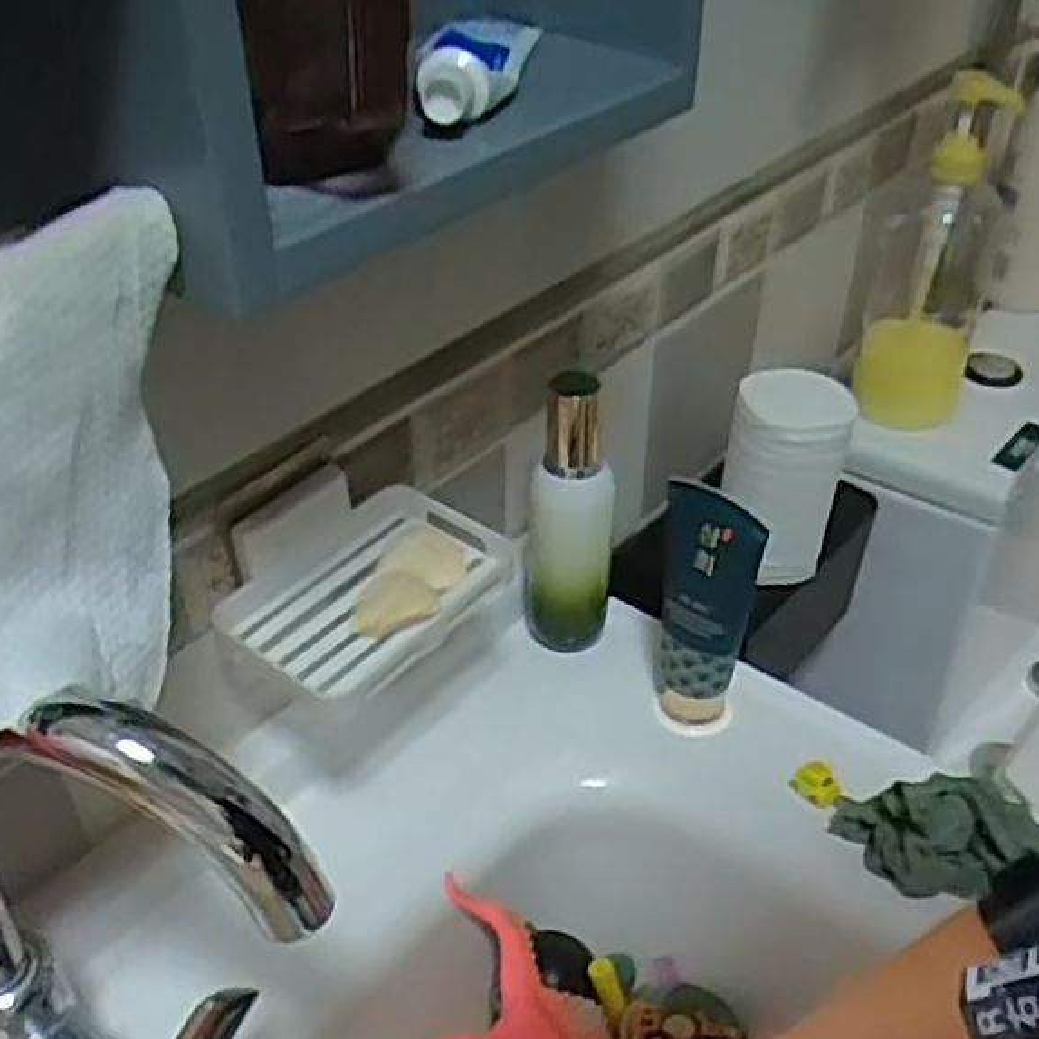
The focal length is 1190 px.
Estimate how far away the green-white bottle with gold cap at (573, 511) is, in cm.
65.1
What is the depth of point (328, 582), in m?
0.529
